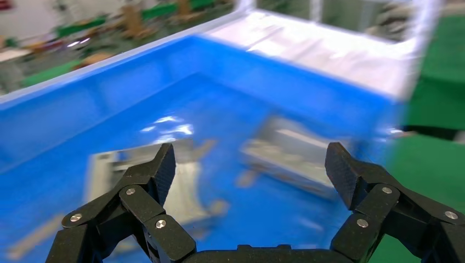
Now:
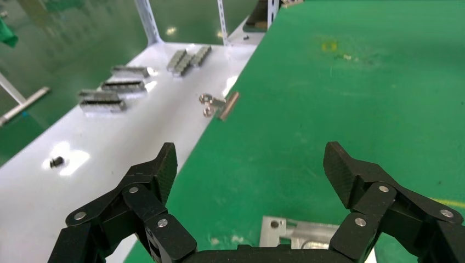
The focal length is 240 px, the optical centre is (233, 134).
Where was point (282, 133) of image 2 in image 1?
out of view
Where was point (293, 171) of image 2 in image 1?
out of view
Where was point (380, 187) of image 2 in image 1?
on the gripper
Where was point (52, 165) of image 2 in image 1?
out of view
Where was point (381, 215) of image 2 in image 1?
on the gripper
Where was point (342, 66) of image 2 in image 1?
out of view
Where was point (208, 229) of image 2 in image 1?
out of view
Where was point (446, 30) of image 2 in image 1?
out of view
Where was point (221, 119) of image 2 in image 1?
out of view
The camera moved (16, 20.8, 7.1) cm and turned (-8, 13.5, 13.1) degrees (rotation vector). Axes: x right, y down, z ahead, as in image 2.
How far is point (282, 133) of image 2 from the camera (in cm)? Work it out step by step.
Match in image 1: out of view, so can't triangulate
Estimated depth: about 33.3 cm
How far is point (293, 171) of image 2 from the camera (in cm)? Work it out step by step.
Match in image 1: out of view, so can't triangulate
Estimated depth: about 29.0 cm
